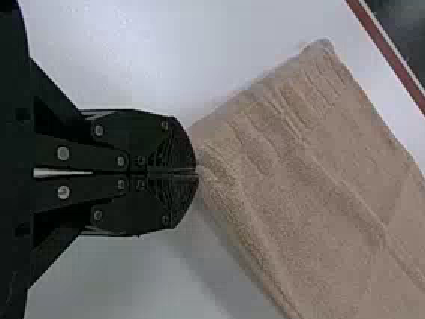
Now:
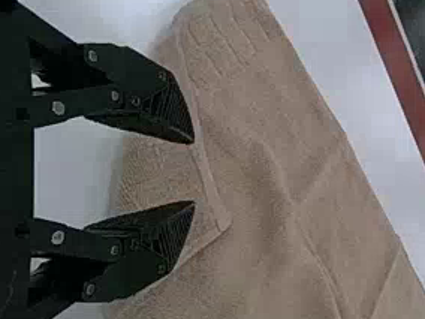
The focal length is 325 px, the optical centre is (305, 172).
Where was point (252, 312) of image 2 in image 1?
out of view
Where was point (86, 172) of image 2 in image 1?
out of view
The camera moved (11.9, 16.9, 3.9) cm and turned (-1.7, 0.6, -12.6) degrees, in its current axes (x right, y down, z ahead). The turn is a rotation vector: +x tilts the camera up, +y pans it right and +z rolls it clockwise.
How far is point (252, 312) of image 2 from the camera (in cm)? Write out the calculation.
Match in image 1: out of view, so can't triangulate
Depth ≈ 28.9 cm
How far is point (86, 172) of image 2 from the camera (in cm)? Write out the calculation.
Match in image 1: out of view, so can't triangulate
Depth ≈ 21.3 cm
